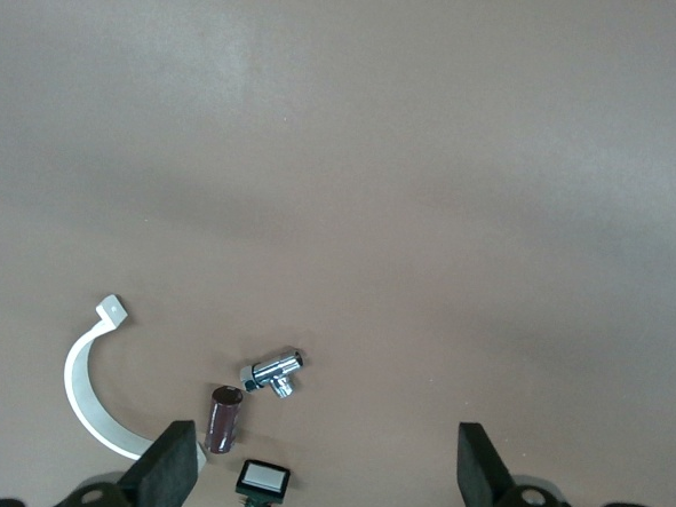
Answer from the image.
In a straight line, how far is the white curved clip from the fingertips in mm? About 393 mm from the white curved clip.
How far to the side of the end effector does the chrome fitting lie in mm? Should be 65 mm to the left.
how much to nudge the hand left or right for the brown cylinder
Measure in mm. I'd say 116 mm to the left.
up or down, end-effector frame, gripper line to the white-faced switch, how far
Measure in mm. Approximately 168 mm down.
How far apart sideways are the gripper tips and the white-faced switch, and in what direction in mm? 84 mm to the left to line up with the white-faced switch.
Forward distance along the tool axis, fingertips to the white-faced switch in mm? Around 270 mm forward.
